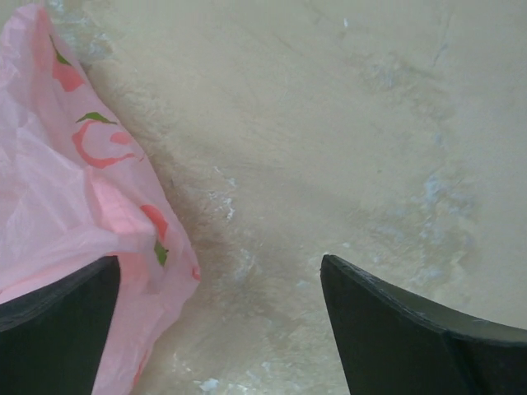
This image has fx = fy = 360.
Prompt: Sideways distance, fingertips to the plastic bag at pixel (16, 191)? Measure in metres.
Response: I'd say 0.153 meters left.

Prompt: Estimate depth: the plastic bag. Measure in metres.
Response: It's roughly 0.263 meters from the lens.

